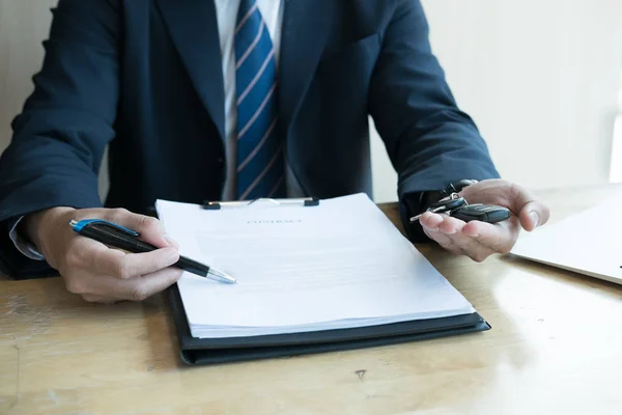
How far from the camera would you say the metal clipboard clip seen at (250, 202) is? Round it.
0.93m, roughly.
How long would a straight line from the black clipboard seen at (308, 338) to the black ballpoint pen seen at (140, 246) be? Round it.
That's roughly 0.15m.
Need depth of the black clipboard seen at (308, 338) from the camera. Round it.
0.73m.
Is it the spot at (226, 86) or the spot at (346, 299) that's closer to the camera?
The spot at (346, 299) is the nearer one.
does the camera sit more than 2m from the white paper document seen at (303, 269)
No.
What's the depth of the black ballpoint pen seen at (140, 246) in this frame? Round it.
Somewhere near 0.78m.
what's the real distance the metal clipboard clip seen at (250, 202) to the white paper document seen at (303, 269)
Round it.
Around 0.14m.
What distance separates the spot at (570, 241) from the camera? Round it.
Roughly 0.92m from the viewpoint.
